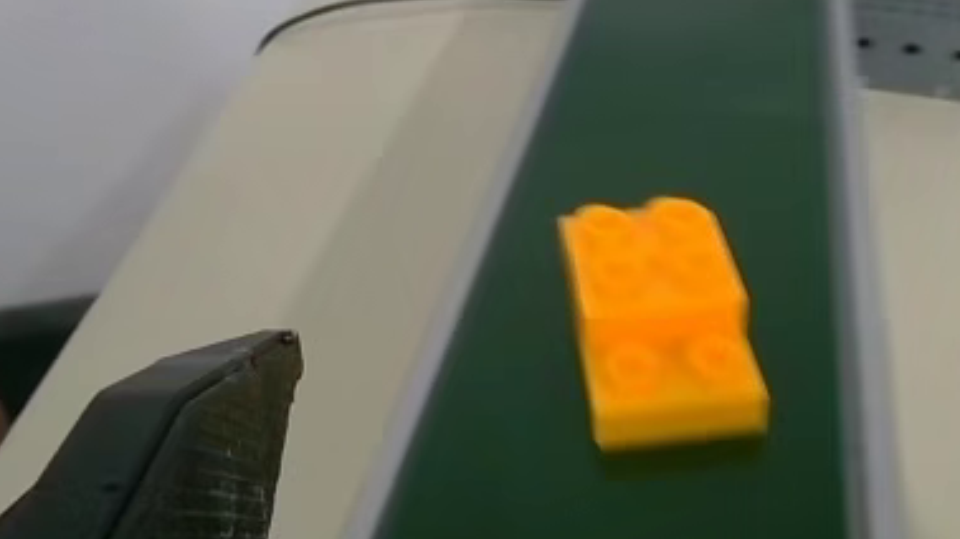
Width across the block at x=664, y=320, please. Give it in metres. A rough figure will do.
0.03 m

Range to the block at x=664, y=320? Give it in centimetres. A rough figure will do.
19 cm

